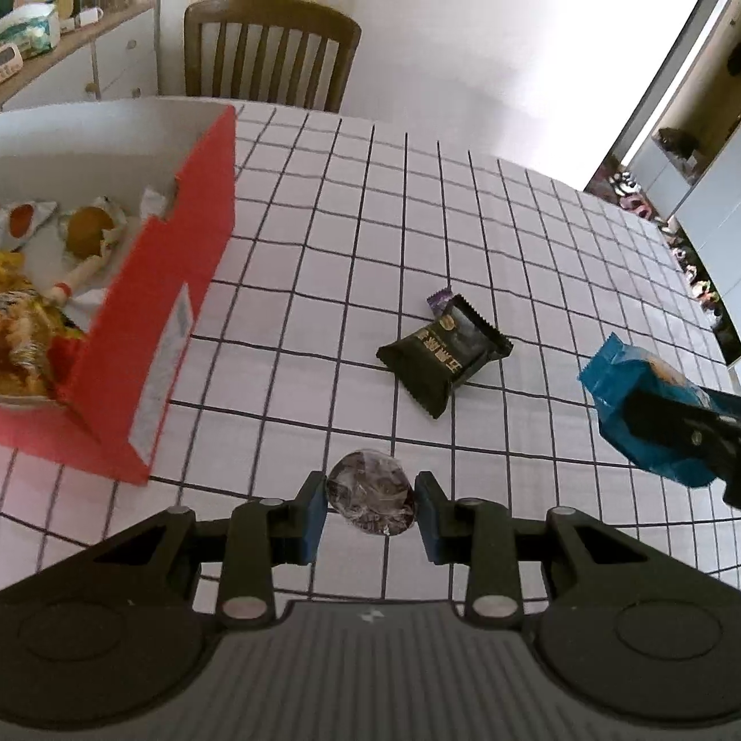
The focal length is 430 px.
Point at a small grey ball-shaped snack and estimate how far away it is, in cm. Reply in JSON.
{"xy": [370, 489], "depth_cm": 13.0}
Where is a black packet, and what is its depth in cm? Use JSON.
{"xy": [439, 356], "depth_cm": 25.5}
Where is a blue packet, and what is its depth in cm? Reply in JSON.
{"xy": [620, 369], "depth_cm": 16.4}
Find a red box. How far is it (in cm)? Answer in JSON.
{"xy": [50, 153], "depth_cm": 22.3}
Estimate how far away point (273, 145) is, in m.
0.365
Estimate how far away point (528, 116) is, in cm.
92.9
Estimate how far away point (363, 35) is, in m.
0.765
